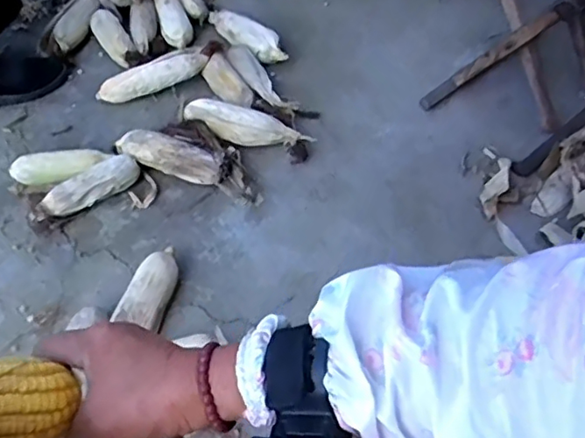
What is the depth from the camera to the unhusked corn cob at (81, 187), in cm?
93.1
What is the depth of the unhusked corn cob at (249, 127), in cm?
98.3
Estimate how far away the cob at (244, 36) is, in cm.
114.0
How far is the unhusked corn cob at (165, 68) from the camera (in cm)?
108.7
